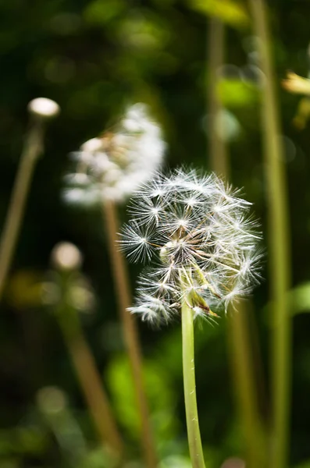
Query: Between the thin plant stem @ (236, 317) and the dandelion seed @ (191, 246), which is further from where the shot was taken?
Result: the thin plant stem
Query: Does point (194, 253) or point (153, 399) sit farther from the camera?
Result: point (153, 399)
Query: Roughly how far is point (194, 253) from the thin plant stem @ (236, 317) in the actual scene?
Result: approximately 0.132 metres
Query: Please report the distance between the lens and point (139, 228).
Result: approximately 0.299 metres
